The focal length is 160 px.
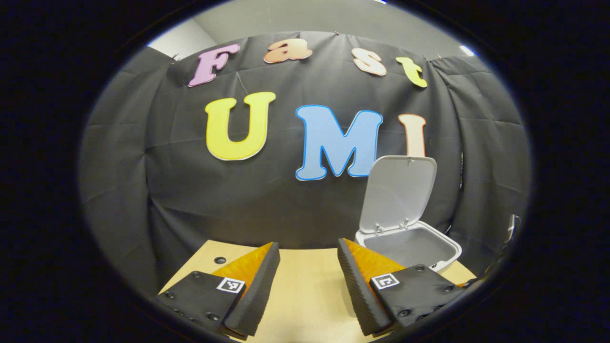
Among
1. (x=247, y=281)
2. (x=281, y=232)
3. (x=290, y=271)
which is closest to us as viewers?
(x=247, y=281)

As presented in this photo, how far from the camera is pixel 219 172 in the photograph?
0.618m

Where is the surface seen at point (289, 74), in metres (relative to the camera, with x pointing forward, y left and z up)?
(0.581, 0.078, 0.544)

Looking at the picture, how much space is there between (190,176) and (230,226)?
1.145 feet

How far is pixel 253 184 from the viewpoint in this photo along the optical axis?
0.639 metres

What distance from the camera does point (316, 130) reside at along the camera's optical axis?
0.617 metres

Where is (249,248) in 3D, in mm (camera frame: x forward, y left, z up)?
(692, 297, -452)

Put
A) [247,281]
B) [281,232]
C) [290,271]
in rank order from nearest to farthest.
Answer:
[247,281] < [290,271] < [281,232]

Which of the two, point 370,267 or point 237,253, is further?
point 237,253

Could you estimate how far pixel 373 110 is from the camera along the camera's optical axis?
62.2 cm

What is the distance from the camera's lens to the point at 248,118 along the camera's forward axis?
23.78 inches

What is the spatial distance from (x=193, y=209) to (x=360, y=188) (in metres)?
0.859

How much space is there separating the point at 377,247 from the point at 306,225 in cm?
39.1

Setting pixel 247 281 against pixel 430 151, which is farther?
pixel 430 151

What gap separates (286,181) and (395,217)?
0.453m

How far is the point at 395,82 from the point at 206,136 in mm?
1047

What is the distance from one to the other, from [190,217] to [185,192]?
165 millimetres

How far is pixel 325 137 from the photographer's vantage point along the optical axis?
623 millimetres

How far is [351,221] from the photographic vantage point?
2.302ft

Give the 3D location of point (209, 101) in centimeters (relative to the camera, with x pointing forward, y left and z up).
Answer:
(56.7, 47.8, 41.6)

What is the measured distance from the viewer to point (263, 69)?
56.9 cm

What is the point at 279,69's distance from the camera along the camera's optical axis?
1.881 ft
